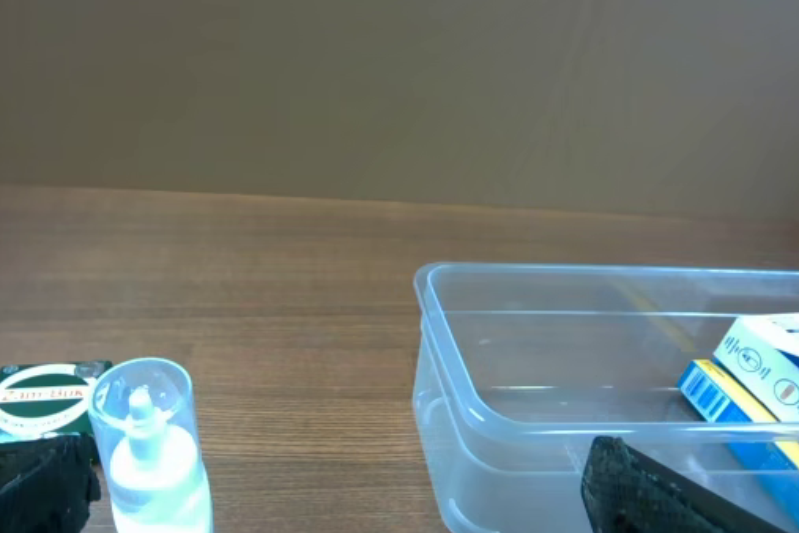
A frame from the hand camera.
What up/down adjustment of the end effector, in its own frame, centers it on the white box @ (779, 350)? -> down: 98mm
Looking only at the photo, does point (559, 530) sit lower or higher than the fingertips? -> lower
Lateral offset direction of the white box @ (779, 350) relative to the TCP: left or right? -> right
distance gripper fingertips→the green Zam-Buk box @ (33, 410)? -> 252mm
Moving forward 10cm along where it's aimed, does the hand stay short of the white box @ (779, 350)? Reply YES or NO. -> YES
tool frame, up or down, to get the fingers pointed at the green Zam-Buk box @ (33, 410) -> down
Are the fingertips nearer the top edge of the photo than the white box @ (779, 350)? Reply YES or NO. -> NO
